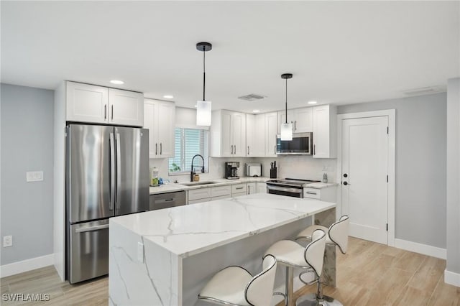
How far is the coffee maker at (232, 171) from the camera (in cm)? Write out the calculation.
Edge pixels: (231, 161), (231, 179)
True size ≈ 36.0 cm
Size in pixels = 179 − 161 = 18 px
Focal length ≈ 270 px
Depth = focal length × true size ÷ size in pixels = 270 × 36.0 ÷ 18 = 540.0 cm
